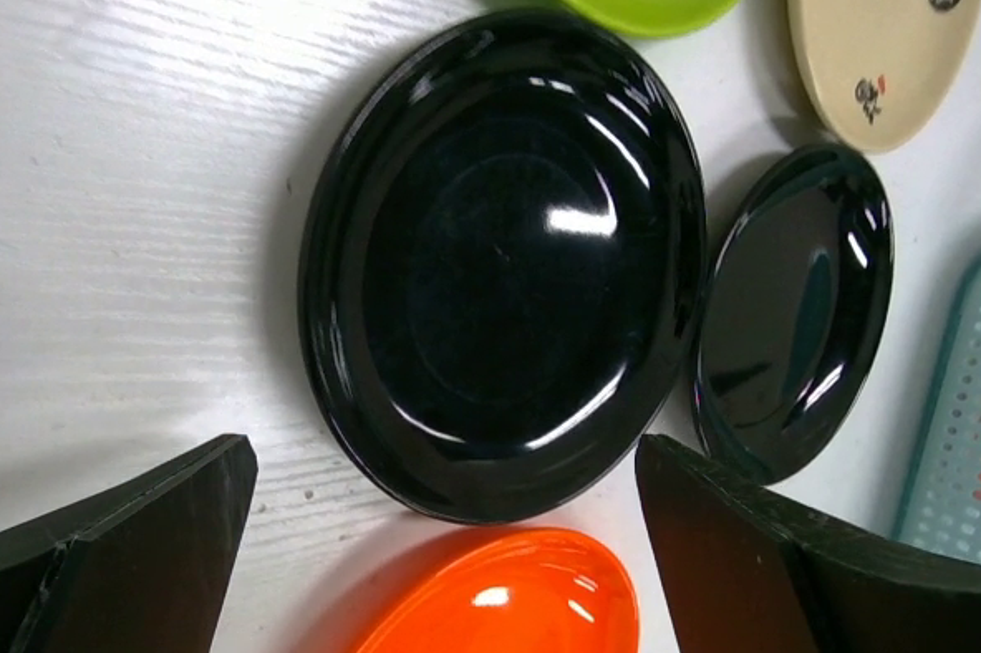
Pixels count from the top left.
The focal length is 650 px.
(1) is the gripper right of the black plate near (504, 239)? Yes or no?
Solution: No
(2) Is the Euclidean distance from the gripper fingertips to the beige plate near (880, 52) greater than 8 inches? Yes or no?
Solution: Yes
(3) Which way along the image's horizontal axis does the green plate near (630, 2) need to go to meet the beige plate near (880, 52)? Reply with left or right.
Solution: Right
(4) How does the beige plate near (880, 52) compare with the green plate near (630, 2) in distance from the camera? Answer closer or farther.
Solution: Farther
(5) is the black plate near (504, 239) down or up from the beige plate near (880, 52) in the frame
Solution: Down
